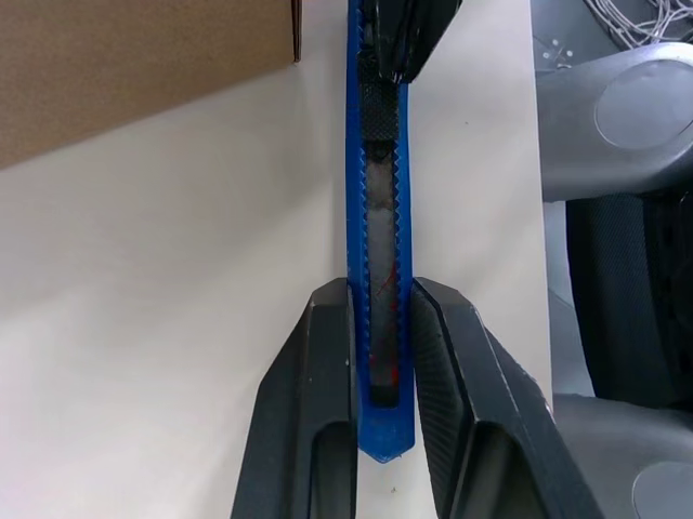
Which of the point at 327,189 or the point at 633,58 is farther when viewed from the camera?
the point at 633,58

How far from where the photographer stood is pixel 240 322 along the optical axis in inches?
4.03

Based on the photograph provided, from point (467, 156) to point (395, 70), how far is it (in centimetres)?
3.3

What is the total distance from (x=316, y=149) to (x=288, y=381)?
62 millimetres

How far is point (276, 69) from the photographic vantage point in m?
0.110

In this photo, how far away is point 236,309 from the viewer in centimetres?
10.3

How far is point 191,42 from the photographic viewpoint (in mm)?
84

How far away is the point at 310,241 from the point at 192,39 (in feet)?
0.161

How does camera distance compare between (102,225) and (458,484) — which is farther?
(102,225)

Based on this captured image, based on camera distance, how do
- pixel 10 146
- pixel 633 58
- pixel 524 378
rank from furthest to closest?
pixel 633 58, pixel 10 146, pixel 524 378

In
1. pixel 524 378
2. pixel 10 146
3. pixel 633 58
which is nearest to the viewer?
pixel 524 378

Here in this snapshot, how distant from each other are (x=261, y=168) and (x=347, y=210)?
25 mm

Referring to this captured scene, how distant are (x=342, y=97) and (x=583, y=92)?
0.680 feet

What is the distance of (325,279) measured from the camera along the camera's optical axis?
0.102 meters

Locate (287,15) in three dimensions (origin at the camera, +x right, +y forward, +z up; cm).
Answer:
(-1.3, 9.1, 5.3)

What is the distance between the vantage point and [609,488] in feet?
0.819

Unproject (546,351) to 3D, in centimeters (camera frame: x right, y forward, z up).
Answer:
(5.3, 11.2, -2.4)

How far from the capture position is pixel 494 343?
69 mm

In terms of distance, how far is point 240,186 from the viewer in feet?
0.348

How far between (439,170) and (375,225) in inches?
1.10

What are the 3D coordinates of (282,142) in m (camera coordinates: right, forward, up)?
(-0.016, 0.107, 0.030)

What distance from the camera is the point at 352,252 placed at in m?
0.098
